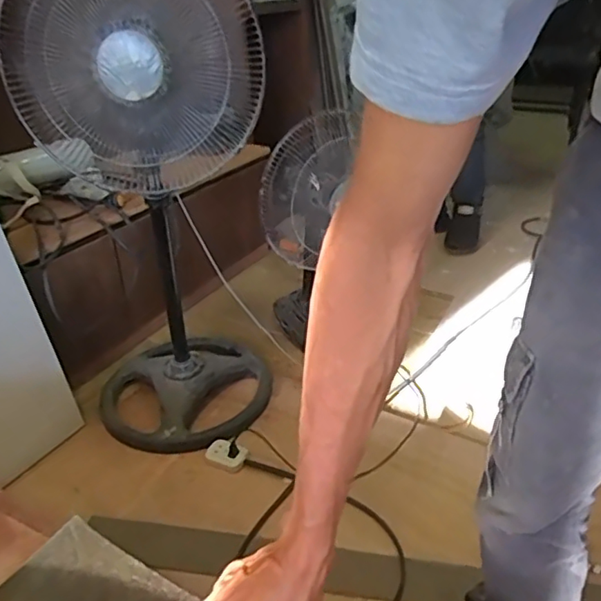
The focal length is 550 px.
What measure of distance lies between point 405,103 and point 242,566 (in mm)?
375

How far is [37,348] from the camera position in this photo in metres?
1.205

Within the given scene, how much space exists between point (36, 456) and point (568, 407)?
3.738 ft

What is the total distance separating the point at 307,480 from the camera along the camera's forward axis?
403 mm

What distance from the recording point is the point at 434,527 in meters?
1.113

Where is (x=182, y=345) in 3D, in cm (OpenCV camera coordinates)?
(-28.4, 10.8, 131.7)

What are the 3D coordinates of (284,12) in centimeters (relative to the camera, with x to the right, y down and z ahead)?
(-6.2, -110.2, 209.1)

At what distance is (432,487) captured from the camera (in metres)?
1.192

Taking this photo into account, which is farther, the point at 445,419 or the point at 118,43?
the point at 445,419

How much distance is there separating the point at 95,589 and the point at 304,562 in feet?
0.851

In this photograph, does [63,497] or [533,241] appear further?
[533,241]

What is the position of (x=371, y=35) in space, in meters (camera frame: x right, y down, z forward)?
(0.034, -0.128, 0.265)

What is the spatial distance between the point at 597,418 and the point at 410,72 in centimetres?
40.2

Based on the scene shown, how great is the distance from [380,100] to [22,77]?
2.809 ft

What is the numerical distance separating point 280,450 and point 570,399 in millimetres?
776

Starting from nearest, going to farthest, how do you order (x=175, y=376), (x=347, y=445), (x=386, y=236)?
1. (x=386, y=236)
2. (x=347, y=445)
3. (x=175, y=376)

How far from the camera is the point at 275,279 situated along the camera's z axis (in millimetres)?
2048

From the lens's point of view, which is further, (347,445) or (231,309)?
(231,309)

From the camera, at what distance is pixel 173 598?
1.769 ft

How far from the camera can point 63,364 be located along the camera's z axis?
1.282m

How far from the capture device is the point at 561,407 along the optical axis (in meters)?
0.518

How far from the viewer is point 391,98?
27.3 cm

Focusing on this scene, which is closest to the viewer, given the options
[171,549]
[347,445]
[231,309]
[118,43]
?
[347,445]
